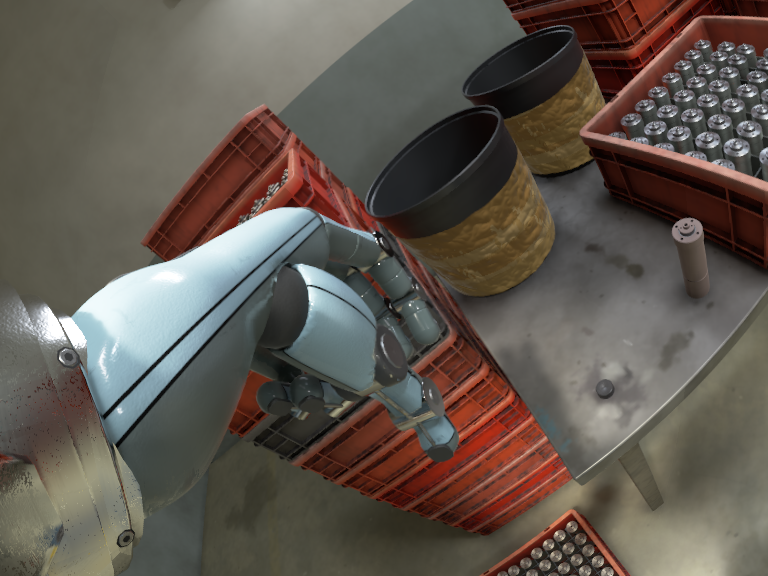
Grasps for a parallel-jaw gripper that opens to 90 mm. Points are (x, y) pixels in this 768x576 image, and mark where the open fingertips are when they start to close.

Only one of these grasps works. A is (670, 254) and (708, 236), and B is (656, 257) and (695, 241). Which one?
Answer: A

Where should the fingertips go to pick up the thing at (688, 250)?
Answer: [[666, 251], [714, 241]]

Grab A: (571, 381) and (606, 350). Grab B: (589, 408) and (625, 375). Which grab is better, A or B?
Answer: B

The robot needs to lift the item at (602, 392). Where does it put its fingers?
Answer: [[590, 399], [621, 380]]

